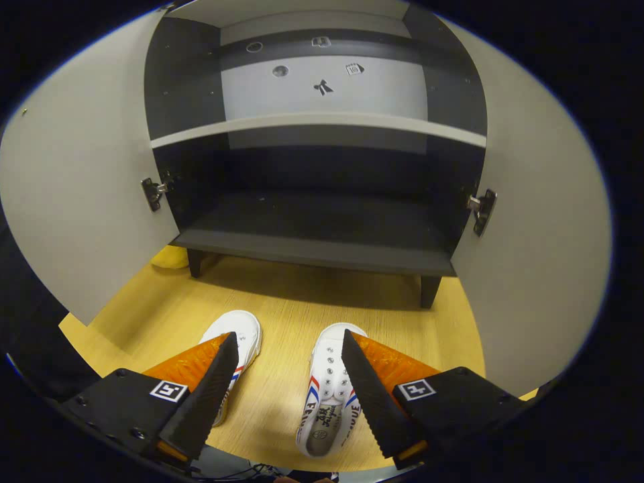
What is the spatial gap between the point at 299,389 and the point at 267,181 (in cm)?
46.9

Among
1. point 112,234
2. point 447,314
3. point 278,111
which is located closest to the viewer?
point 112,234

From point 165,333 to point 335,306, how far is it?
0.293m

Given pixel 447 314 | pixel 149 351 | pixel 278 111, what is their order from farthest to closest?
pixel 278 111, pixel 447 314, pixel 149 351

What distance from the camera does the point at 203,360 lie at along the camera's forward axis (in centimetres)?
9.1

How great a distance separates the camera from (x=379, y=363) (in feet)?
0.335

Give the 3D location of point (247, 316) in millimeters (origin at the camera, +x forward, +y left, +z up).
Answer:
(274, 104, -123)

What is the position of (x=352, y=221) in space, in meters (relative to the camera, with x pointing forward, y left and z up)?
(0.337, -0.049, 0.037)

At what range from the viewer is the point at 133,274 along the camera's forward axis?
0.700 feet

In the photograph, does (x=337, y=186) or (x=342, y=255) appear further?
(x=337, y=186)

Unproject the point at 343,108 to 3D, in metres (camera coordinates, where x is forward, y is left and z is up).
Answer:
(0.386, -0.060, 0.331)

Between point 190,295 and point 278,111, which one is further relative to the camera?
point 278,111

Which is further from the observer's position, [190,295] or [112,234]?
[190,295]

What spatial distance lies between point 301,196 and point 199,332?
13.33 inches

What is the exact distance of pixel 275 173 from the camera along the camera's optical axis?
457mm

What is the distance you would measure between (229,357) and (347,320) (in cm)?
23.4

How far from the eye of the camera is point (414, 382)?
7.2 cm

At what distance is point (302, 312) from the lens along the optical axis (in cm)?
32.5

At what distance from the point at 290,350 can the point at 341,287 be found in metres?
0.159

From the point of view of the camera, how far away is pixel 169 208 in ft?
0.933

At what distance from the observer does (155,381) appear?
53 millimetres

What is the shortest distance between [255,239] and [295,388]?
24.0 cm

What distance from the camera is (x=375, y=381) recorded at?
82 millimetres
